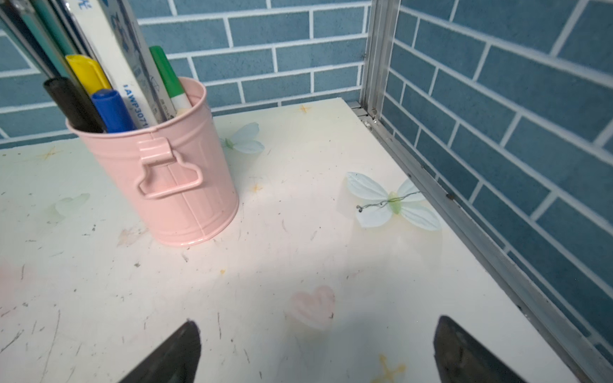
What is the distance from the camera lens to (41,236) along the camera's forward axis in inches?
10.04

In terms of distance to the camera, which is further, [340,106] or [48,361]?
[340,106]

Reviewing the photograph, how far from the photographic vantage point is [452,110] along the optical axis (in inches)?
12.19

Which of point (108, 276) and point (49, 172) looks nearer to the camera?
point (108, 276)

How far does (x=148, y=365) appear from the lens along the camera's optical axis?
0.072 m

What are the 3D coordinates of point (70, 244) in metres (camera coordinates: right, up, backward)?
(-0.237, -0.049, -0.247)

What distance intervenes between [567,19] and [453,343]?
0.259 meters

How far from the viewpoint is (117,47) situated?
6.03 inches

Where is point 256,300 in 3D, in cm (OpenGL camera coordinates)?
(-4.1, -8.5, -20.0)

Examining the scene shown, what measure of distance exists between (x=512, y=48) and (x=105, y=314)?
427 mm

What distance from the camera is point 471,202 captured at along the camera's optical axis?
1.010 feet

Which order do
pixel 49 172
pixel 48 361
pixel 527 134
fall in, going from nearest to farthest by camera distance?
pixel 48 361
pixel 527 134
pixel 49 172

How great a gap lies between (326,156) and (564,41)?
0.242 metres

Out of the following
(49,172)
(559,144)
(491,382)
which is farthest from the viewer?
(49,172)

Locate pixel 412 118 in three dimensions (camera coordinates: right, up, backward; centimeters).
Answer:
(17.6, 11.3, -39.1)

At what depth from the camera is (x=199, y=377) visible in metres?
0.165

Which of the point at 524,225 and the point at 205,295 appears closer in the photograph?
the point at 205,295

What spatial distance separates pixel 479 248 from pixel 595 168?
12.5 centimetres

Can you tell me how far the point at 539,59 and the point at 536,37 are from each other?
18mm

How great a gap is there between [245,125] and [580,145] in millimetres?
390

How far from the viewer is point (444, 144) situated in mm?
335

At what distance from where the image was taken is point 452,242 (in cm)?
23.3

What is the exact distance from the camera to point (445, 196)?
33.9 centimetres
